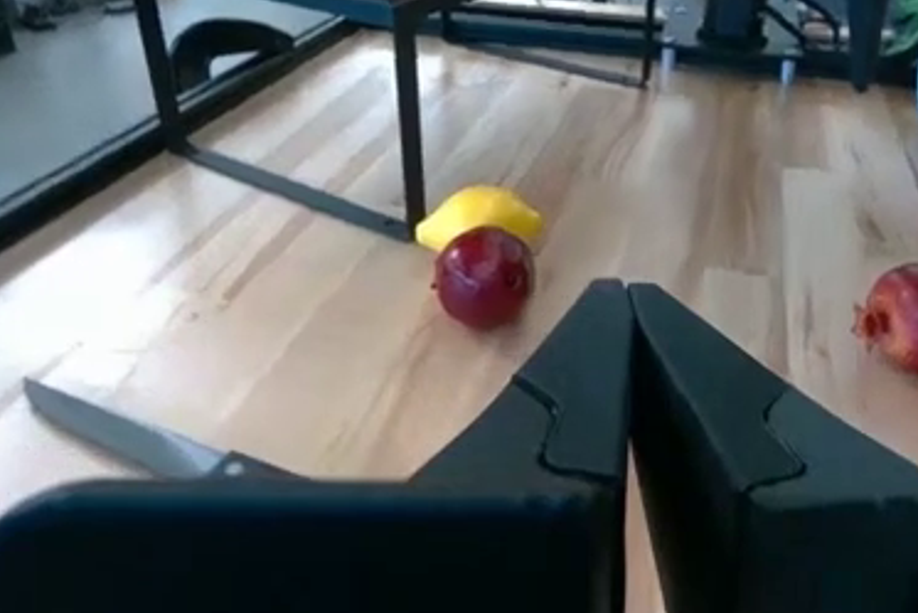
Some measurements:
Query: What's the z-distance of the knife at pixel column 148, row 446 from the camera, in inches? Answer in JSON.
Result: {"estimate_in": 11.9}
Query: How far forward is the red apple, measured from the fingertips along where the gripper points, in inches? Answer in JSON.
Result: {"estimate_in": 9.2}
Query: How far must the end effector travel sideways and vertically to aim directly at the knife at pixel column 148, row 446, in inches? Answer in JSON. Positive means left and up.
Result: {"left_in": 6.5, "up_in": -5.4}
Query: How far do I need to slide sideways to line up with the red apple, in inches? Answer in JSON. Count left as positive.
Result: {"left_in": 1.7}
